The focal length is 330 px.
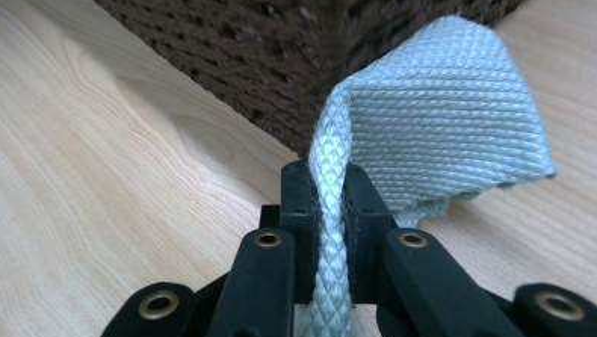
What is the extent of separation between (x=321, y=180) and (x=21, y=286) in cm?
16.1

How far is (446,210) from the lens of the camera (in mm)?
143

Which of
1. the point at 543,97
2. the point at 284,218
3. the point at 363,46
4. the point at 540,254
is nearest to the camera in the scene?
the point at 284,218

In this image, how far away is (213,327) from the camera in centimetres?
4.8

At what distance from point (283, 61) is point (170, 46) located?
0.105m

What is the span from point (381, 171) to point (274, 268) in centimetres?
6.7

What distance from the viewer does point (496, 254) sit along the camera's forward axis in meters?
0.138

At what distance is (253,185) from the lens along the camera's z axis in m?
0.163

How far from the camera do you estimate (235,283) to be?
57 millimetres

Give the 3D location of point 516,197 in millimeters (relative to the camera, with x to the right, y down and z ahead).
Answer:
(96, 13, 147)

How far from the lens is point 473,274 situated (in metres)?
0.136

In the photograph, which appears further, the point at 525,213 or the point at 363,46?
the point at 525,213

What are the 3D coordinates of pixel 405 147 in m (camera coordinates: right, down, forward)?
(0.034, -0.007, 0.105)

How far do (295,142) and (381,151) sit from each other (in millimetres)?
57

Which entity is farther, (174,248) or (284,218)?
(174,248)

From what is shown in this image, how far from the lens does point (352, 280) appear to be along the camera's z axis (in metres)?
0.079

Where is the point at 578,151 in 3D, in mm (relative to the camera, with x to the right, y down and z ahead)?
(128, -8, 152)

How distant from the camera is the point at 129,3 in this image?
0.579 feet

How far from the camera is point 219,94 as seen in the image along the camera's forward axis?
180 millimetres

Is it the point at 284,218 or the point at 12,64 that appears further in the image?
the point at 12,64

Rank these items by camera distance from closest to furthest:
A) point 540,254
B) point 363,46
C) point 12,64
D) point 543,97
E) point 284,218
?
point 284,218 < point 363,46 < point 540,254 < point 543,97 < point 12,64

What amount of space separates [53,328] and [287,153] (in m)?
0.133

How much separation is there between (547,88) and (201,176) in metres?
0.182
